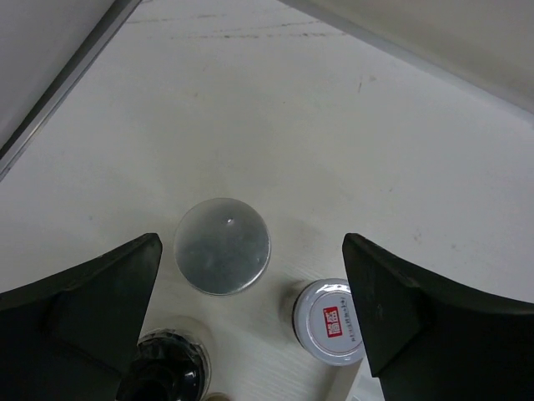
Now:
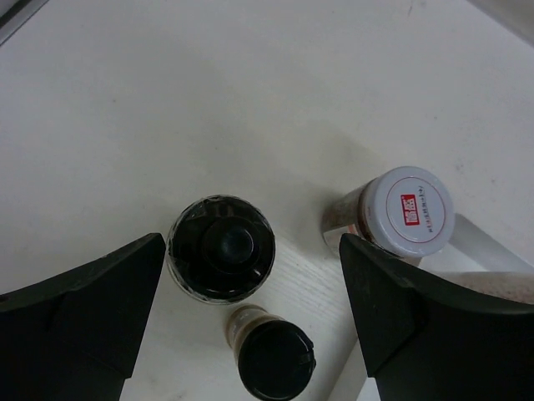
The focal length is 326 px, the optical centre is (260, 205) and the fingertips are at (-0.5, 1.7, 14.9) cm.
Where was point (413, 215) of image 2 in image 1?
[336, 326]
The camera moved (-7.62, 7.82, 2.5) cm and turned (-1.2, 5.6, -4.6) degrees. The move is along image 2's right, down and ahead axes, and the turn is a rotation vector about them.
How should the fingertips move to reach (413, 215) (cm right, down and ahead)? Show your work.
Same point in image 1: (336, 326)
Lens distortion: small
Without the rotation = (336, 326) rotated by (1.2, -5.6, 4.6) degrees = (293, 321)
Parallax in x = 293 - 413 = -120 px
Pixels from centre = 293 - 260 = 33 px
Depth = (focal length · move right - pixels from centre · move ahead) / parallax = (326 · (-7.62) - 33 · 2.5) / (-120) = (-2484.12 - 82.5) / (-120) = -2566.62 / (-120) = 21.4 cm
Right of the camera = (x - centre x) · depth / focal length = (413 - 260) · 21.4 / 326 = 10.0 cm
Down from the camera = (y - centre y) · depth / focal length = (215 - 205) · 21.4 / 326 = 0.7 cm
From the fingertips = (right, down, depth) - fingertips = (10.0, 0.7, 21.4) - (-0.5, 1.7, 14.9) = (10.5, -1.0, 6.5) cm
Would the fingertips close on that exact spot? no
